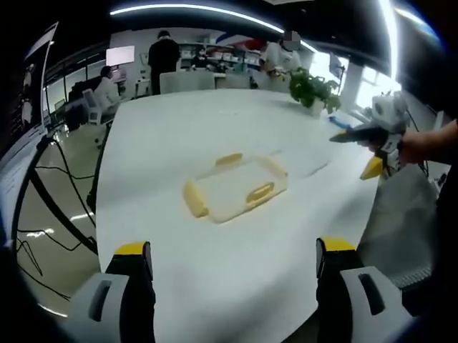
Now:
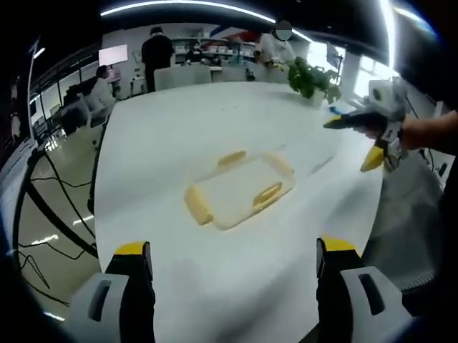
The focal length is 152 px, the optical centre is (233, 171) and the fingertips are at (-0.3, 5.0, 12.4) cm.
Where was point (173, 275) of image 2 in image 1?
[171, 270]
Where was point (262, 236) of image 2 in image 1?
[254, 231]
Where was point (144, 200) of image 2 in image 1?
[144, 194]
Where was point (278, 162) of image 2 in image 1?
[273, 165]
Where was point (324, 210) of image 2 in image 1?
[318, 211]
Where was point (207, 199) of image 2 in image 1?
[205, 196]
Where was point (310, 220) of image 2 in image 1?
[303, 220]
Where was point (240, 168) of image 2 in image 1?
[236, 169]
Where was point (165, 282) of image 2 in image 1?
[164, 278]
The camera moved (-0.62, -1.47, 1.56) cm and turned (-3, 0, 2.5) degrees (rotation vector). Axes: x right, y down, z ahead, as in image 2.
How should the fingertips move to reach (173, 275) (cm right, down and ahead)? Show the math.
Same point in image 1: (171, 270)
Lens distortion: too large to triangulate
Depth: about 14.4 cm
Right of the camera: about -7.4 cm
Down from the camera: about 12.8 cm
From the fingertips = (right, down, depth) - fingertips = (-7.4, 12.8, 14.4) - (-0.3, 5.0, 12.4) = (-7.1, 7.8, 2.0) cm
If I closed now, would that point be between the fingertips? no
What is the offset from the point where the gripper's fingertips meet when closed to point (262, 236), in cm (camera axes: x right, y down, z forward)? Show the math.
Same point in image 1: (254, 231)
Lens distortion: too large to triangulate
Depth: about 19.5 cm
Right of the camera: about 4.1 cm
Down from the camera: about 9.1 cm
From the fingertips = (right, down, depth) - fingertips = (4.1, 9.1, 19.5) - (-0.3, 5.0, 12.4) = (4.4, 4.1, 7.1) cm
If I closed now, would that point be between the fingertips? no
